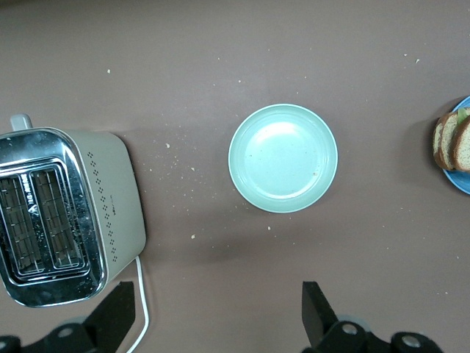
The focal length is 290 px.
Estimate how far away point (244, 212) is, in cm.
56.2
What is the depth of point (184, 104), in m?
0.541
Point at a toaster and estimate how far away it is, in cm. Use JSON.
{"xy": [72, 229], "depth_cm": 38.7}
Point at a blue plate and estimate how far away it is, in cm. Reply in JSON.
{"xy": [283, 152], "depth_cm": 53.9}
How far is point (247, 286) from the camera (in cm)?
58.0
